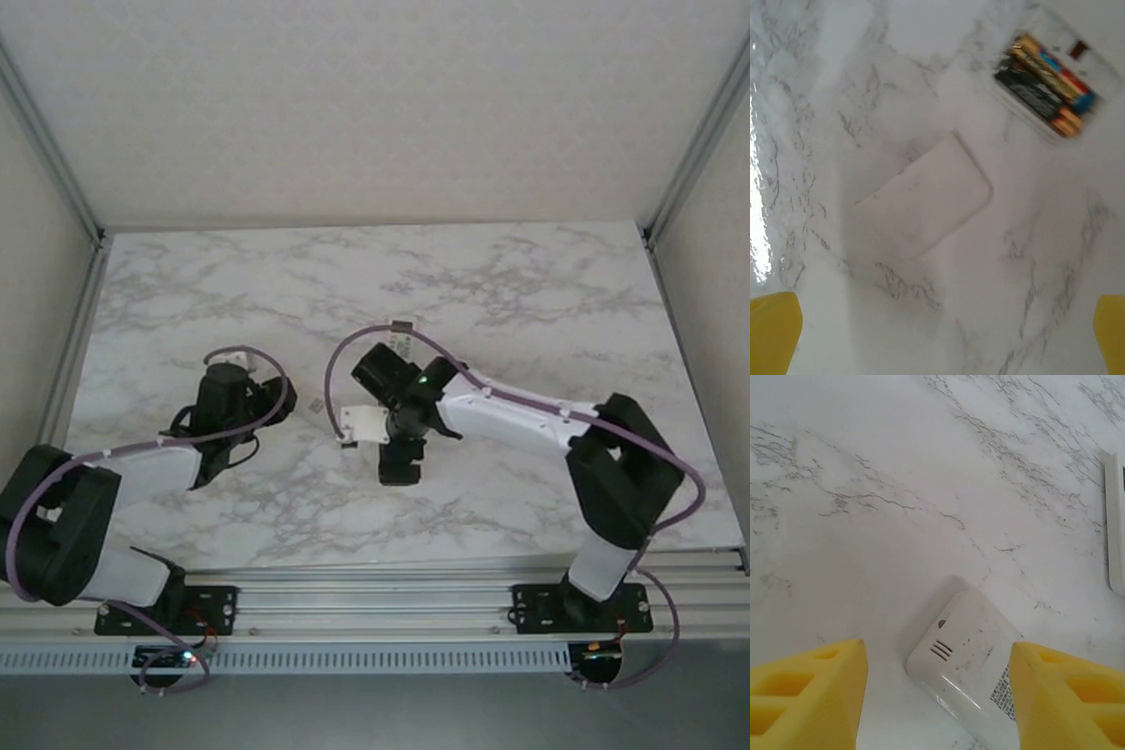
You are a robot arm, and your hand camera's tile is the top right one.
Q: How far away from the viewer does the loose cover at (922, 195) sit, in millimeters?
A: 144 millimeters
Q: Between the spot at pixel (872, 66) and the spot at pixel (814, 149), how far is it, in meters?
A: 0.043 meters
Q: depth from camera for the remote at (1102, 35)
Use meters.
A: 0.130 meters
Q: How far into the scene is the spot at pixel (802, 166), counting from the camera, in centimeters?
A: 13.3 centimeters
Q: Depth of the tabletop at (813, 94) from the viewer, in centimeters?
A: 12.7 centimeters
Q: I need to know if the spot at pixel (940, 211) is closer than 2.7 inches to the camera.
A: no
